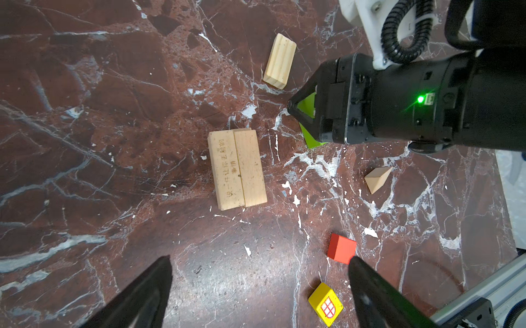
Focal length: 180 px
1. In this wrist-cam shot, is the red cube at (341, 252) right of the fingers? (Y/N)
Y
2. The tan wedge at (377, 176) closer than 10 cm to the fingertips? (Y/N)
N
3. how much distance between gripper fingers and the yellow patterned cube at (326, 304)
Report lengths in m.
0.184 m
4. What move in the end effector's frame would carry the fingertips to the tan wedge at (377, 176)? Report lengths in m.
right: 0.169 m; down: 0.047 m; forward: 0.164 m
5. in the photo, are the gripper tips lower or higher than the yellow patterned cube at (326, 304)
higher
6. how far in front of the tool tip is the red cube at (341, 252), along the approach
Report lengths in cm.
10.3 cm
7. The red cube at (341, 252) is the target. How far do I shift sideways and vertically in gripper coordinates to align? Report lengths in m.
right: 0.107 m; down: 0.117 m
